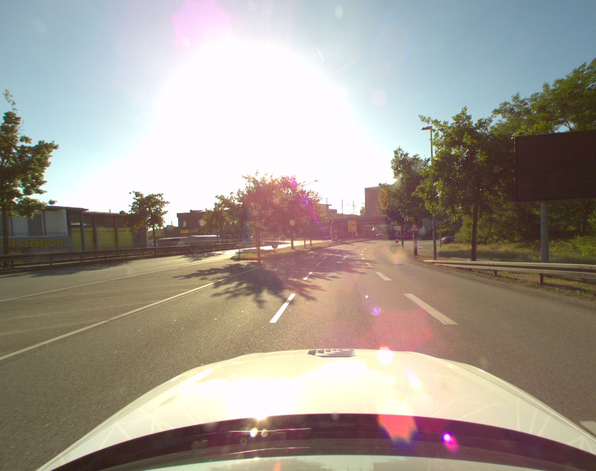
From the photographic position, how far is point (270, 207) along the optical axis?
955 inches

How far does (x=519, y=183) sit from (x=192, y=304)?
10.4m

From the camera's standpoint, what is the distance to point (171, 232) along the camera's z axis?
60.5 meters

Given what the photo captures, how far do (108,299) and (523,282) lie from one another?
473 inches

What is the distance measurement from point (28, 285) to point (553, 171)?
60.2 ft

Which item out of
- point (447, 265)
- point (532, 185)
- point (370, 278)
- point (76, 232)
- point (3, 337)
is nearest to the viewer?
point (3, 337)

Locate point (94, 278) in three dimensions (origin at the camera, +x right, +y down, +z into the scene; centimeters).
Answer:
(-836, 179, 1286)

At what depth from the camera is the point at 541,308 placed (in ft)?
18.5

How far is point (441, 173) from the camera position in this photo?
11846mm

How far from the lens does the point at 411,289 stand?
8.42 m

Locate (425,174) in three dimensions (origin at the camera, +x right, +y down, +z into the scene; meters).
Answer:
(6.04, -2.83, 12.86)

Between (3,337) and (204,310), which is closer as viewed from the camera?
(3,337)

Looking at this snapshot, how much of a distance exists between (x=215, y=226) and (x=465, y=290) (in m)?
35.7

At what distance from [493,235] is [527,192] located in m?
20.8

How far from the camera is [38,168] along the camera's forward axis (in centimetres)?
1587

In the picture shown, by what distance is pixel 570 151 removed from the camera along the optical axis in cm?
818

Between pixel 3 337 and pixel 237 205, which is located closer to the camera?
pixel 3 337

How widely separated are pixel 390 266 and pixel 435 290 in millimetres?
7967

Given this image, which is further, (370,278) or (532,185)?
(370,278)

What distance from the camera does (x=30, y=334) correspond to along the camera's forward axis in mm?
5292

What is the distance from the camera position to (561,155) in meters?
8.25

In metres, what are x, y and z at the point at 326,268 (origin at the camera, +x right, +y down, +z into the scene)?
(1.65, 1.82, 15.70)

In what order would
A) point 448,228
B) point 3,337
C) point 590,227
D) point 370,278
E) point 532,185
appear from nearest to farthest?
1. point 3,337
2. point 532,185
3. point 370,278
4. point 590,227
5. point 448,228
